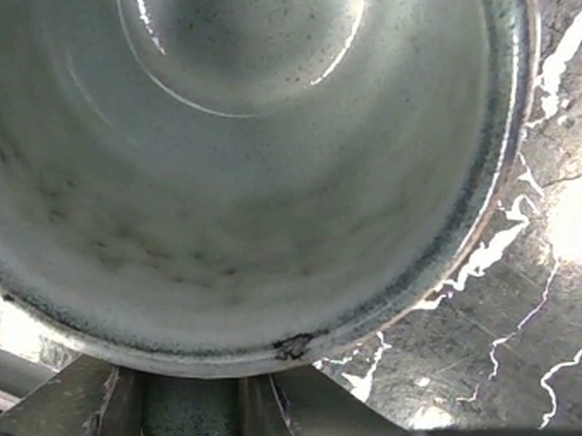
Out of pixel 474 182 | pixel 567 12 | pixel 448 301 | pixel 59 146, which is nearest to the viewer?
pixel 474 182

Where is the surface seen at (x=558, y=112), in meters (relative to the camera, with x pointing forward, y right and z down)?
(0.161, 0.060, -0.024)

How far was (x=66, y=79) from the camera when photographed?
4.63 inches

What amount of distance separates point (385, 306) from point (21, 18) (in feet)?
0.242

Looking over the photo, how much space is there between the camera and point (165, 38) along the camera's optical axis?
133 millimetres

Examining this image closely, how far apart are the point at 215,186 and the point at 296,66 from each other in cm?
3.0

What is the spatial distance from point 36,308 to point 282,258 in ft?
0.124

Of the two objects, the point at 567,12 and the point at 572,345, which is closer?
the point at 567,12

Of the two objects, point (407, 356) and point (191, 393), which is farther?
point (407, 356)

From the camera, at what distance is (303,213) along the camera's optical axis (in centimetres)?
11.3

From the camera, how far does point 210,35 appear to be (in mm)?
134

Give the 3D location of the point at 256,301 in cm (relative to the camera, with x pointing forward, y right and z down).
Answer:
(9.8, -0.5, 1.2)

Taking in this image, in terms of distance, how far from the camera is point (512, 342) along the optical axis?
191 mm

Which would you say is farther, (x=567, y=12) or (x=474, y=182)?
(x=567, y=12)

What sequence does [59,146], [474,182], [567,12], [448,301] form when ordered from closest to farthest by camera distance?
[474,182]
[59,146]
[567,12]
[448,301]

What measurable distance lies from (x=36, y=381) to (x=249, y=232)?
6.39 inches

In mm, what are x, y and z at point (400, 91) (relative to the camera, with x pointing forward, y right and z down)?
(112, 17, -20)

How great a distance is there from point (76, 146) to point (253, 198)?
0.033 metres

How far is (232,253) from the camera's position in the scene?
109mm

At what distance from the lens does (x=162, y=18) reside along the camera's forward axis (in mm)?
132

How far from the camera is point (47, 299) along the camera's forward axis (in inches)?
3.66

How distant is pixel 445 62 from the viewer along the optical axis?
0.100 m
